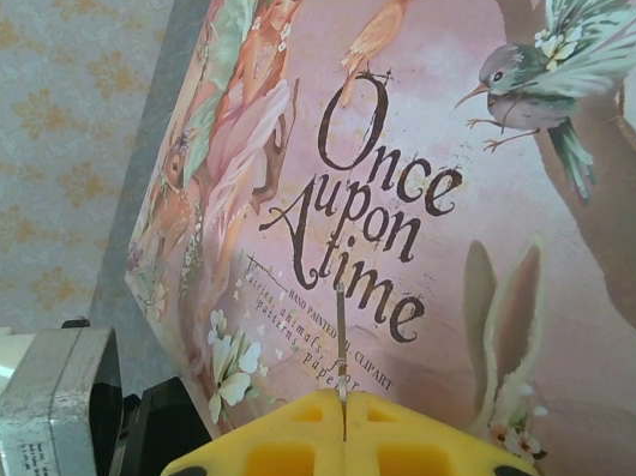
Where would you grab the grey box located at [51, 435], its left or right side, to pull it in toward the middle of the image?
Answer: Right
Would swinging the camera left bring the grey box located at [51, 435] closer to the middle of the image?
Answer: Yes
